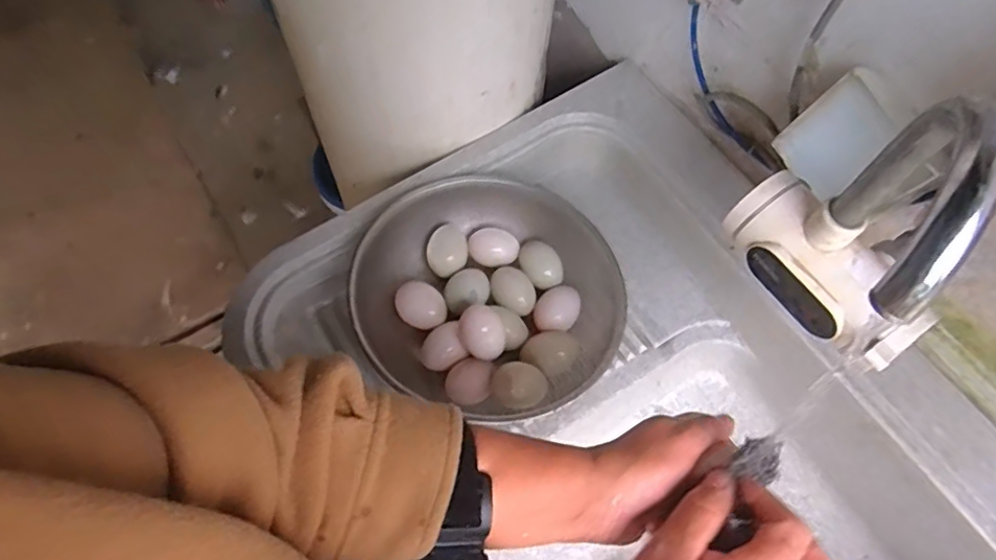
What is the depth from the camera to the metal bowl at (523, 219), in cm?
64.3
